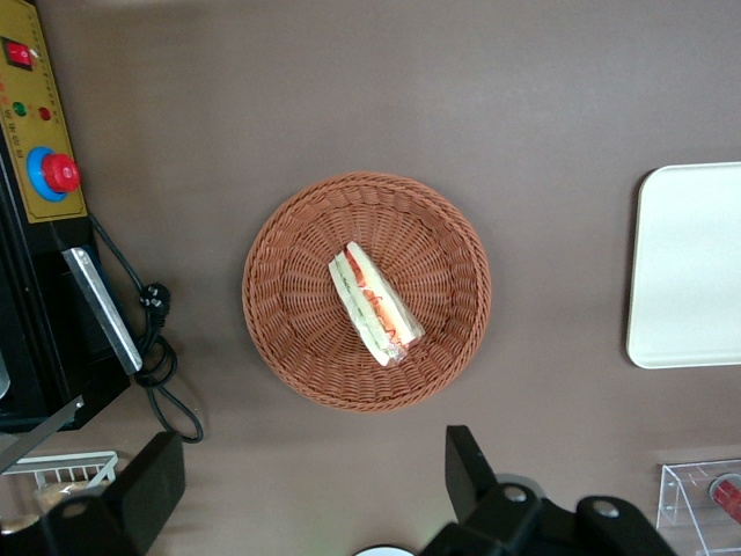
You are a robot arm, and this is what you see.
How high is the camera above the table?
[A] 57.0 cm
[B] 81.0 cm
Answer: [A]
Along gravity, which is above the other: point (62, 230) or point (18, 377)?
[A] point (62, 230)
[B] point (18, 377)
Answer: [B]
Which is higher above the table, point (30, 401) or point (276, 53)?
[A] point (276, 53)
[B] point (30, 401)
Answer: [B]
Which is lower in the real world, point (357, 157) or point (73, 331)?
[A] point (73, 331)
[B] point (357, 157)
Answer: [B]
